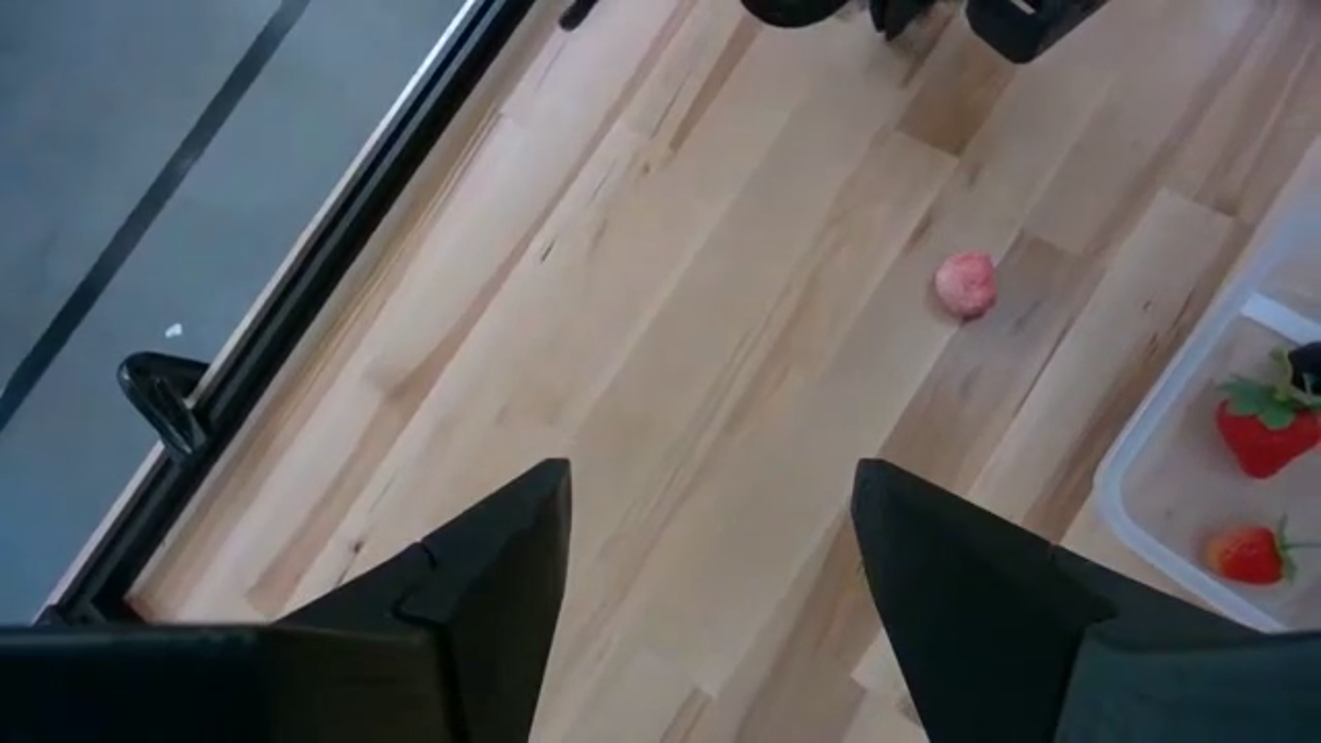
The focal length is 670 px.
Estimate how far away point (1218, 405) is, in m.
0.29
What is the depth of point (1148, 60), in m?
0.34
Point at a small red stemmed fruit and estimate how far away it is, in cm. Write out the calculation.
Pixel: (1245, 554)
Edge pixels: (1258, 524), (1267, 586)
Size in the image = sqrt((1267 - 1258)^2 + (586 - 524)^2) = 63 px
Actual size: about 2.5 cm
Depth = focal length * actual size / size in the image = 670 * 2.5 / 63 = 26.6 cm
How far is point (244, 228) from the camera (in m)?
1.50
